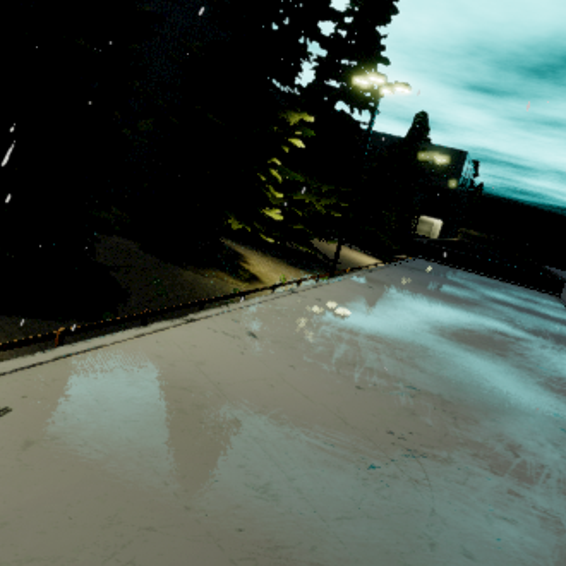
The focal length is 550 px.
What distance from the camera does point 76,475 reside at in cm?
117

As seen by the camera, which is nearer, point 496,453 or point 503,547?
point 503,547

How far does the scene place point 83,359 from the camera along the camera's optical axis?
1.78m

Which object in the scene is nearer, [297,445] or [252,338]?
[297,445]

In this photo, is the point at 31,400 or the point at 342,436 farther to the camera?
the point at 342,436

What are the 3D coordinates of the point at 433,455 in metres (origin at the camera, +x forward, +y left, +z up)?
(1.66, -0.47, -0.54)

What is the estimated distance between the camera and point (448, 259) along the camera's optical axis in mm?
10847

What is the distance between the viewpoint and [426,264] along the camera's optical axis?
866cm

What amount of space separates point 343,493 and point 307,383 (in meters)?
0.72

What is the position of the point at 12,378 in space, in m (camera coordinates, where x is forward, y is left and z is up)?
(1.54, 0.73, -0.26)

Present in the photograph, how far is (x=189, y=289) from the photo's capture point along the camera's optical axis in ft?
61.5

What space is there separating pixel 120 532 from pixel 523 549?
36.1 inches

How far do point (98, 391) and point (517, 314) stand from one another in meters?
4.80

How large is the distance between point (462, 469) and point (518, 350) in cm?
226

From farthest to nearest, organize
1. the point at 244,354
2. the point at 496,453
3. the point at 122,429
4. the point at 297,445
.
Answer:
the point at 244,354
the point at 496,453
the point at 297,445
the point at 122,429

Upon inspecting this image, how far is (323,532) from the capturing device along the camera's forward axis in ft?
3.79

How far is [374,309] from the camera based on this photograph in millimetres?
3813

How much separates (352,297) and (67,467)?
306cm

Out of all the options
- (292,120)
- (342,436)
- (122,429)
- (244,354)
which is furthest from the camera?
(292,120)

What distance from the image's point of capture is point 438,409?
6.85ft

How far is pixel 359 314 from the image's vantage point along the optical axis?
11.5ft

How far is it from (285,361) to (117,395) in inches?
31.9

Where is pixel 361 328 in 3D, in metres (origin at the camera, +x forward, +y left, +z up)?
(3.13, -0.46, -0.27)
